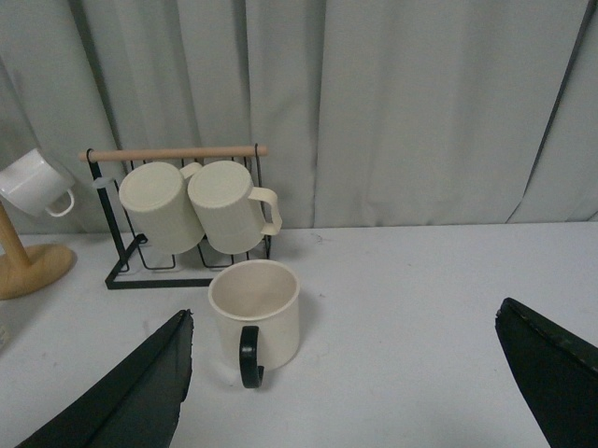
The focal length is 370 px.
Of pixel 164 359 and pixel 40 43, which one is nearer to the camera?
pixel 164 359

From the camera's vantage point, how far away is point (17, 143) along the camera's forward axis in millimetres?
536

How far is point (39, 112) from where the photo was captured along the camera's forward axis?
19.89 inches

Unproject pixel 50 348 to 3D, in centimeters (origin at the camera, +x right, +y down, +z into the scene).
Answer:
(-29.0, 14.1, 43.0)

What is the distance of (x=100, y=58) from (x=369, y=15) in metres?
0.352

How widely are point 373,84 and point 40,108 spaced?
0.450 meters

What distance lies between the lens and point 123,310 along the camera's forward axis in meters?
0.481

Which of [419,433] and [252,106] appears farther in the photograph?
[252,106]

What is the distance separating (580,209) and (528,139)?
0.202m

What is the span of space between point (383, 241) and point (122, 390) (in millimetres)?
563

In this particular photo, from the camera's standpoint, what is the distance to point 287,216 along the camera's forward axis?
24.55 inches

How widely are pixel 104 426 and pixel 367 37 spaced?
0.486 metres

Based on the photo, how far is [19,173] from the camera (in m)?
0.481

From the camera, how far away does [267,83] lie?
483mm

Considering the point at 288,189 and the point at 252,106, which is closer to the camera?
the point at 252,106

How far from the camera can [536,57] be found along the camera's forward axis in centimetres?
46.5

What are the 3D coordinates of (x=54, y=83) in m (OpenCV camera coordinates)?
(-0.321, -0.191, 0.483)

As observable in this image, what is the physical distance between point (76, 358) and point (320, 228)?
1.297 feet

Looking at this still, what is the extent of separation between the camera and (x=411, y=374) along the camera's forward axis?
388mm

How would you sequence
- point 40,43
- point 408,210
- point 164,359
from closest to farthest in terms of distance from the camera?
1. point 164,359
2. point 40,43
3. point 408,210

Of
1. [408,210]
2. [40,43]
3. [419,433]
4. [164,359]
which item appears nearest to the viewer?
[164,359]

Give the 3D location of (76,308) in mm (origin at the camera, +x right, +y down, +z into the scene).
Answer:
(-295, 106, 488)

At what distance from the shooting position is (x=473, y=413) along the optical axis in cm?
34.9
